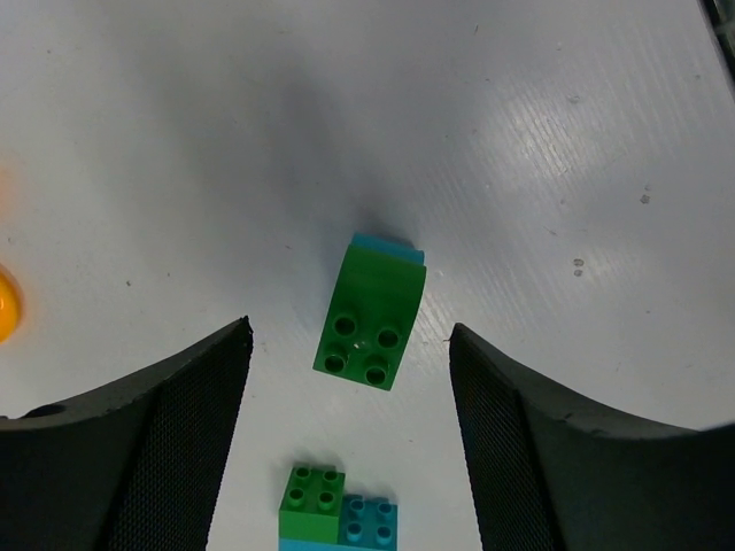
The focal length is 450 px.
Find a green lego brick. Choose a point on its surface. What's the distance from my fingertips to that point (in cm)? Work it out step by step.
Where the fingertips would meet: at (348, 331), depth ≈ 14.9 cm
Green lego brick: at (379, 289), depth ≈ 16.6 cm
Forward = object depth − fingertip depth = 16.6 − 14.9 = 1.7 cm
Right of the fingertips ≈ 1.1 cm
Down from the fingertips ≈ -1.3 cm
Distance = √(forward² + right² + down²) = √(1.7² + 1.1² + (-1.3)²) = 2.4 cm
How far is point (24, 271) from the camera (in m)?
0.234
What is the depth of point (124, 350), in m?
0.245
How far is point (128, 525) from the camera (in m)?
0.077
